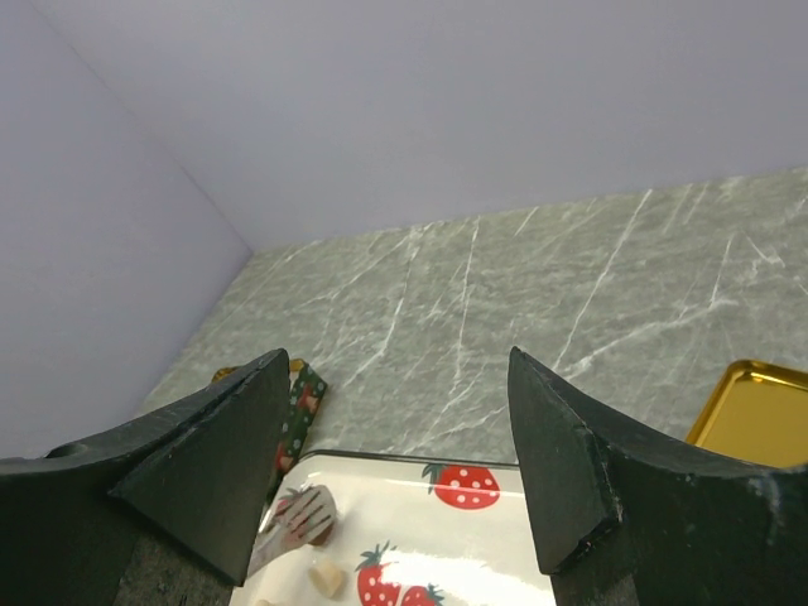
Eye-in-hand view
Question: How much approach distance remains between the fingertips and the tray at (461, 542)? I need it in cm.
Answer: 3.3 centimeters

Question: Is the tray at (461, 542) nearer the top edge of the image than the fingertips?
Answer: No

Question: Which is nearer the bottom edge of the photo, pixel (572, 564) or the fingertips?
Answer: Pixel (572, 564)

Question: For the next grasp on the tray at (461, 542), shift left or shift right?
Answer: Right

